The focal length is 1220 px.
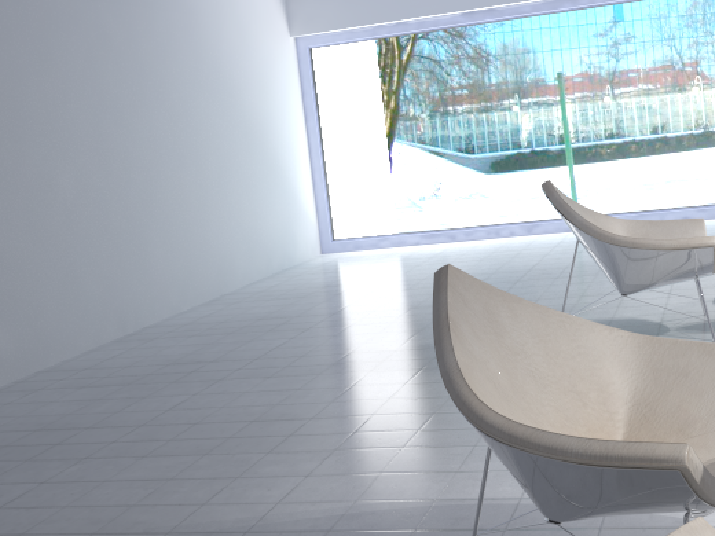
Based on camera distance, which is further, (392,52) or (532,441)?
(392,52)

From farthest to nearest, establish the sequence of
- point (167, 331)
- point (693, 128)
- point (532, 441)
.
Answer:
1. point (693, 128)
2. point (167, 331)
3. point (532, 441)

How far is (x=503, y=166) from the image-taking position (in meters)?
12.4

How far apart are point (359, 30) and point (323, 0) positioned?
417mm

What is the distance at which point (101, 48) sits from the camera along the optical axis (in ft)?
25.1

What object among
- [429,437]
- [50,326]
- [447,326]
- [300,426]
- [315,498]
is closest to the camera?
[447,326]

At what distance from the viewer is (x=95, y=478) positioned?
14.0 ft

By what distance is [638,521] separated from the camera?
10.5ft

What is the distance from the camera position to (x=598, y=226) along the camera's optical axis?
19.6 feet

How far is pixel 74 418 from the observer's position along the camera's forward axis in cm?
532

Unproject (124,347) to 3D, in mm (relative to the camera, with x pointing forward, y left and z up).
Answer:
(7174, 1377, -467)

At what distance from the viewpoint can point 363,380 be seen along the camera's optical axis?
542 cm

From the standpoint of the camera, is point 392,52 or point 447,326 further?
point 392,52

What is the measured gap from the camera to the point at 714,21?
11.6 metres

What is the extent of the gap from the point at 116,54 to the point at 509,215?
5637mm

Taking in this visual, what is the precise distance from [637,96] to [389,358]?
22.7 feet

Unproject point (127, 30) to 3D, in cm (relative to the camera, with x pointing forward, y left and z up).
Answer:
(800, 152, 156)

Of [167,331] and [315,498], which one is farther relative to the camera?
[167,331]

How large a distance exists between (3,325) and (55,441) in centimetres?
166

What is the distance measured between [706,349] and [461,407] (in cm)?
82

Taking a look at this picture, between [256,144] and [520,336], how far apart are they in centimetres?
727

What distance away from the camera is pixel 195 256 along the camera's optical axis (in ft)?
28.6

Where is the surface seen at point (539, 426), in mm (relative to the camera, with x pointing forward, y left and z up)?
(2786, -414, -361)
